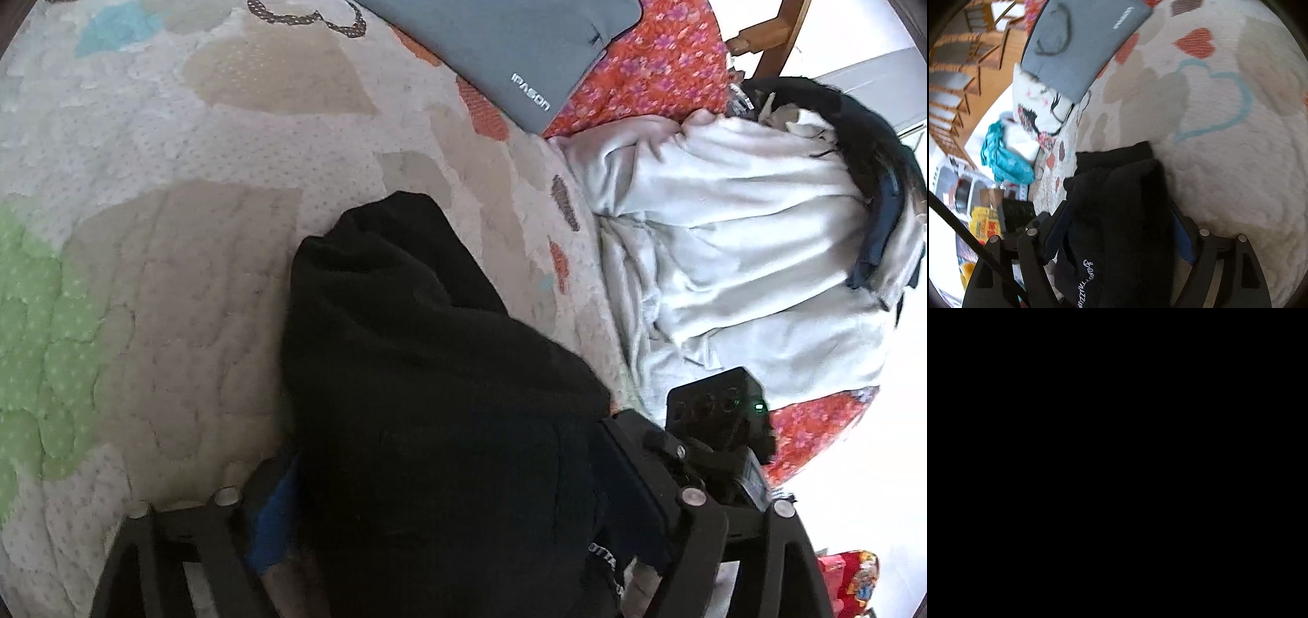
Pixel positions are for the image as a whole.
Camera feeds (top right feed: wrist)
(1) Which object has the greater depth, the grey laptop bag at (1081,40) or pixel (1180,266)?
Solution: The grey laptop bag at (1081,40).
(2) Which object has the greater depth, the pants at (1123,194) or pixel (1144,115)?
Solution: Pixel (1144,115).
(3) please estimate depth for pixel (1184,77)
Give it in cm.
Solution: Approx. 12.0 centimeters.
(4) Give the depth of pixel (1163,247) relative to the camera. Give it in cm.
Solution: Approx. 9.0 centimeters.
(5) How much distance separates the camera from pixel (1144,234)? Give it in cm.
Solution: Approx. 9.3 centimeters.
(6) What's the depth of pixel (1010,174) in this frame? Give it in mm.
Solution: Approx. 731 millimeters.
